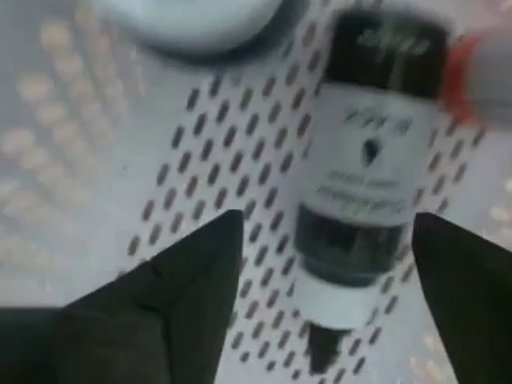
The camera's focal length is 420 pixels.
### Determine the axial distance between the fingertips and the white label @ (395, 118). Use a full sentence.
Looking down the gripper's axis, the fingertips are behind the white label @ (395, 118) by 2.1 centimetres.

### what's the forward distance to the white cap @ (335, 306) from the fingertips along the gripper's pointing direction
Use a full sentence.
Along where the gripper points, the separation between its tips and the white cap @ (335, 306) is 1.5 centimetres.

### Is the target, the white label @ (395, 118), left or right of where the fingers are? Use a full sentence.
To reach the white label @ (395, 118), the hand has to go right.

